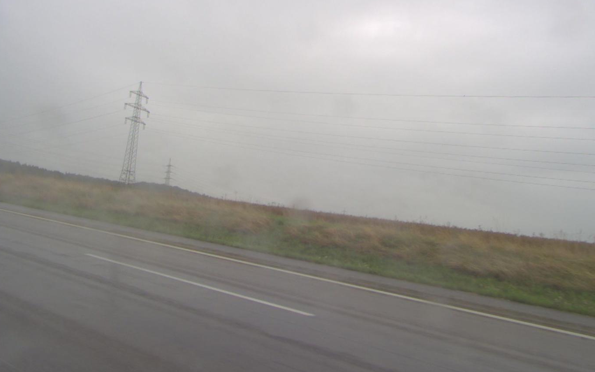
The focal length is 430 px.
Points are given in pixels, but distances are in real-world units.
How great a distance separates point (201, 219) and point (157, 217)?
2.88 metres

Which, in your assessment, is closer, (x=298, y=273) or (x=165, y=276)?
(x=165, y=276)

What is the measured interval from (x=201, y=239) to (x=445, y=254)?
10.1 metres

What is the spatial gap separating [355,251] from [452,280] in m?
4.20

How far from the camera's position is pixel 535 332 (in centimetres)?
757

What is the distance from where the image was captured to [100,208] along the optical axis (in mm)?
26657

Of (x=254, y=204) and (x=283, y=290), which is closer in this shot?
(x=283, y=290)

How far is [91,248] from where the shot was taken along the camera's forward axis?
10761mm

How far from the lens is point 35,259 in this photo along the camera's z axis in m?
8.16

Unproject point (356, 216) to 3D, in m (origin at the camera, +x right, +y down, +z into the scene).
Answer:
(3.56, 1.78, 25.86)

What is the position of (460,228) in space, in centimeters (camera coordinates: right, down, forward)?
(850, 214, 2230)

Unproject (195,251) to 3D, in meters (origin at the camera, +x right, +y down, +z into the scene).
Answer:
(-3.15, 1.97, 13.27)

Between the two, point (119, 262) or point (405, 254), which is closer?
point (119, 262)

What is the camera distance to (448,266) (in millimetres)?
15756

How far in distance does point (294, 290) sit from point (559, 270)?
430 inches

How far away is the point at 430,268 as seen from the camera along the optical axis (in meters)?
15.9

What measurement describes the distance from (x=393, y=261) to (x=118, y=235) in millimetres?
10237

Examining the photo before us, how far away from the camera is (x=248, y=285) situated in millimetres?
8583

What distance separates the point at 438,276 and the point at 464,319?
7.67 meters

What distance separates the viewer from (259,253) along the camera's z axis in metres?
16.3

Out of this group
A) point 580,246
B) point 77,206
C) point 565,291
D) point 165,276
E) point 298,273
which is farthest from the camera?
point 77,206

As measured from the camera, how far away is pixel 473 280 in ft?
48.2

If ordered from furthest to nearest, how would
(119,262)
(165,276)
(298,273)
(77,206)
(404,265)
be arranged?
1. (77,206)
2. (404,265)
3. (298,273)
4. (119,262)
5. (165,276)
